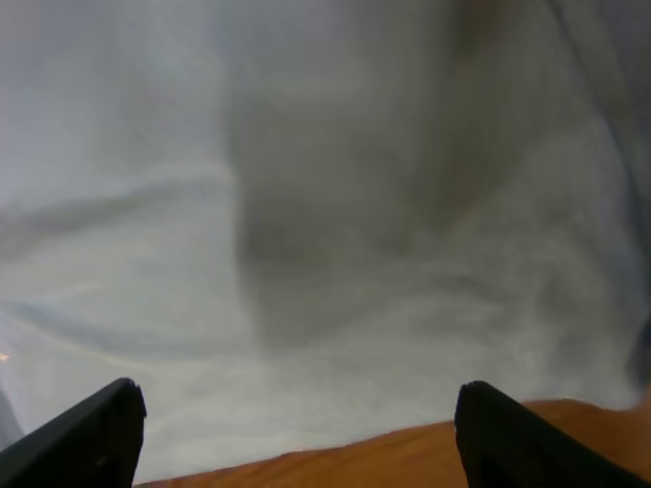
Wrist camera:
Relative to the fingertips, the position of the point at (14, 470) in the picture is lower.
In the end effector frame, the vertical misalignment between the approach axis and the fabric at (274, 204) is 29 mm up.
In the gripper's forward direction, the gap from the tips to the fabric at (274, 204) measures 47 mm.
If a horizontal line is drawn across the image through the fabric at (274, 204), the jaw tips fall below it.
